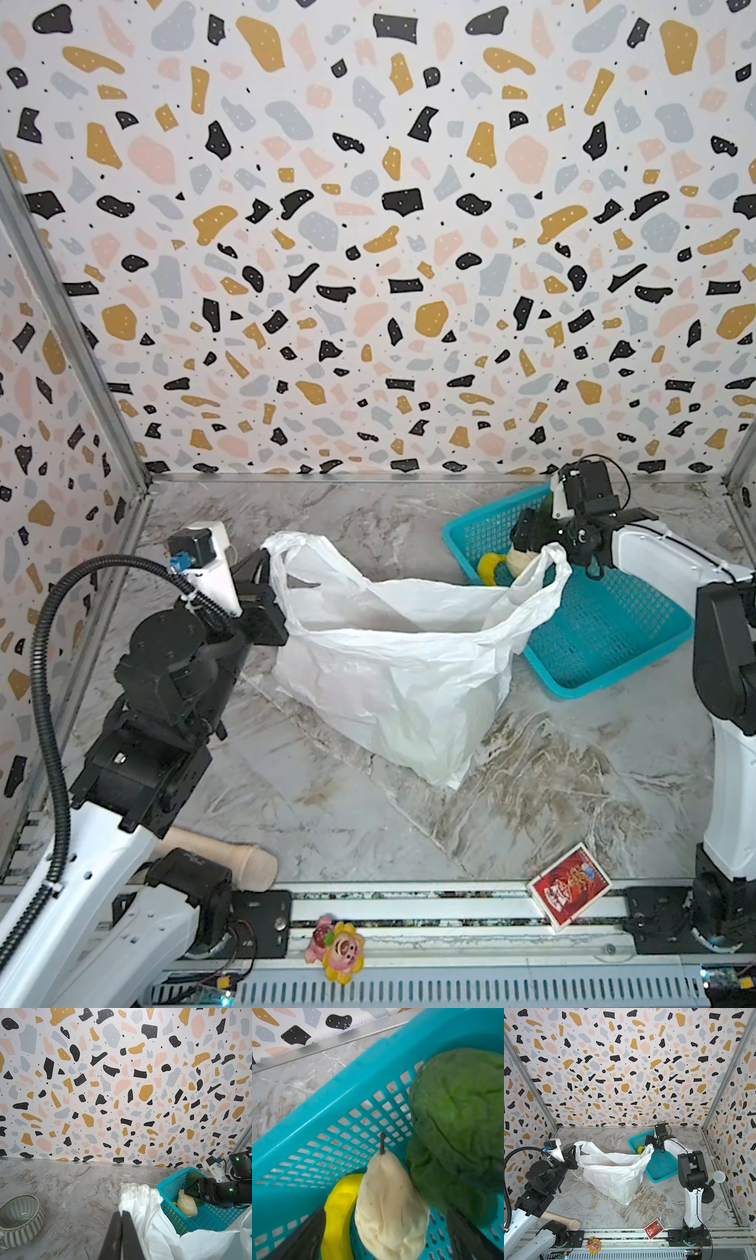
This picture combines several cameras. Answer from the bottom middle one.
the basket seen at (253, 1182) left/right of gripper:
left
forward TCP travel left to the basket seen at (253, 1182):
25 mm
